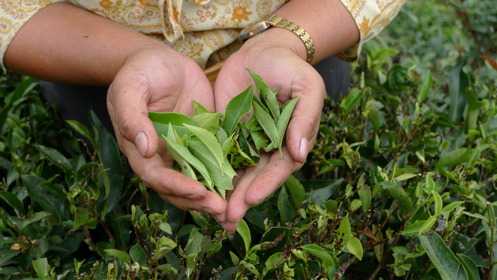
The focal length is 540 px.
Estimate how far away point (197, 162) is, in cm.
41.3
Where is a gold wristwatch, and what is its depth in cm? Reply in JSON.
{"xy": [278, 24], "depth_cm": 51.5}
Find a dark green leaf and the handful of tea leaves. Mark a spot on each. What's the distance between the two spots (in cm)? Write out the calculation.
Dark green leaf: pixel (108, 161), depth: about 47.5 cm
Handful of tea leaves: pixel (224, 135), depth: about 43.8 cm
Offset in the image plane: about 10.7 cm
Depth offset = 47.5 - 43.8 = 3.7 cm
Distance = sqrt(offset in the image plane^2 + depth offset^2) = sqrt(10.7^2 + 3.7^2) = 11.3 cm
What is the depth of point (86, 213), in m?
0.430
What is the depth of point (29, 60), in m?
0.505
